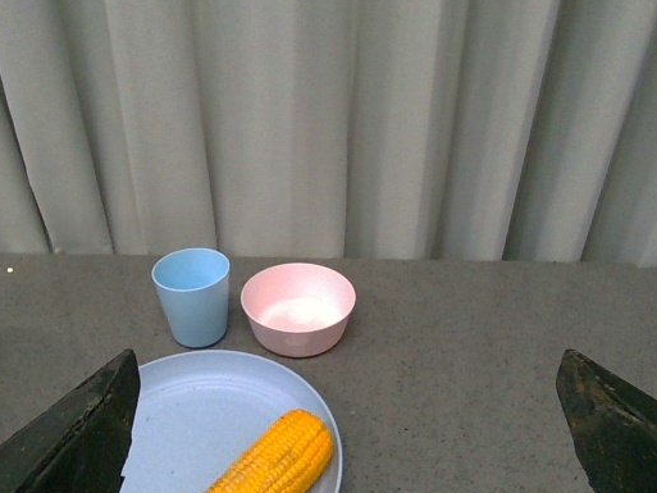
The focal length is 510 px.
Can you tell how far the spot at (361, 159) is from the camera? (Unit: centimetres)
64.3 centimetres
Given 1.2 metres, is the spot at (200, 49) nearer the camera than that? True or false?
true
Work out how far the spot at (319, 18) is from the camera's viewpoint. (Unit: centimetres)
53.5 centimetres
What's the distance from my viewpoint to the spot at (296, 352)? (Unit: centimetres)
50.4 centimetres
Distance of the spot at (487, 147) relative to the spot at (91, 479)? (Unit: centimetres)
61.6 centimetres
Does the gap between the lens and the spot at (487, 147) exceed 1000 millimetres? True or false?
false
